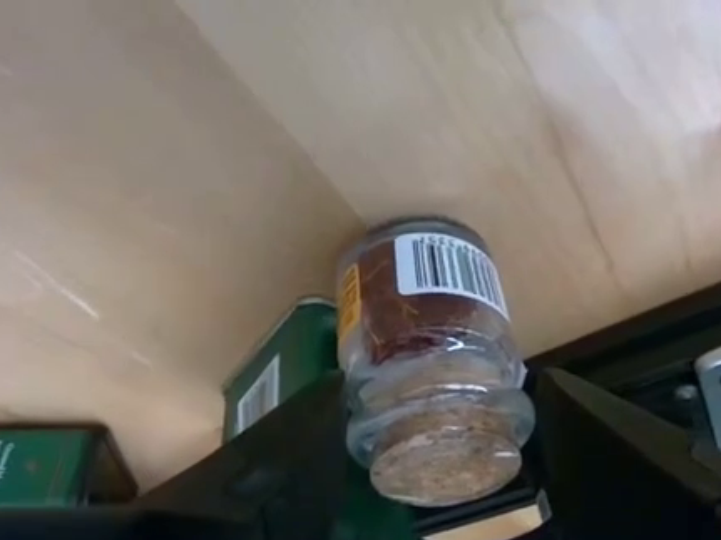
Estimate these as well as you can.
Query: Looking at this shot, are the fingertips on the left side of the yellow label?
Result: no
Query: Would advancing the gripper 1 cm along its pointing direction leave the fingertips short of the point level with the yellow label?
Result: yes
